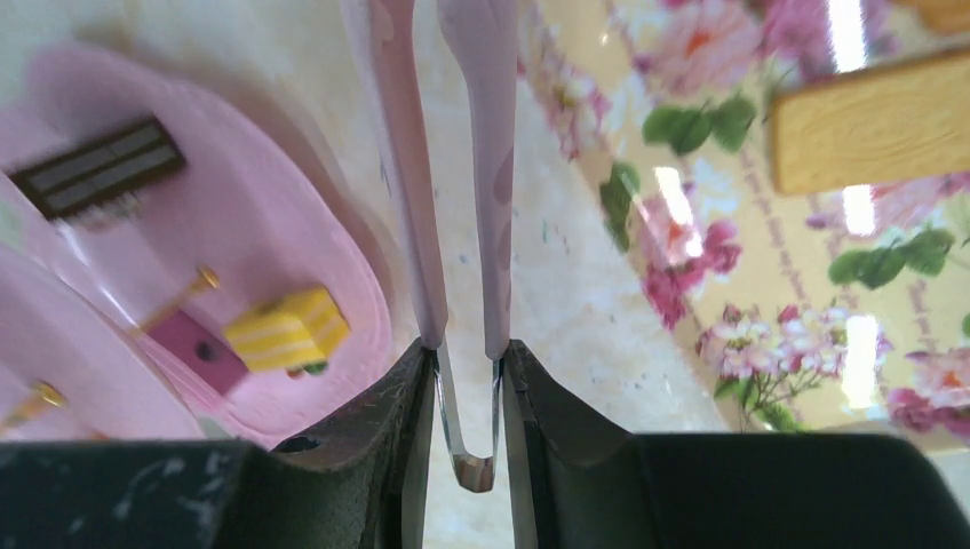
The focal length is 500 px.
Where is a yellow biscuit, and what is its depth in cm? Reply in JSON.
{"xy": [871, 128], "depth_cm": 15.3}
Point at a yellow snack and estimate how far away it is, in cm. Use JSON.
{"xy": [287, 336], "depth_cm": 26.6}
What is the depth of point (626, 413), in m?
0.264
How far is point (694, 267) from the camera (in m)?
0.205
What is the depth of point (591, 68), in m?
0.178
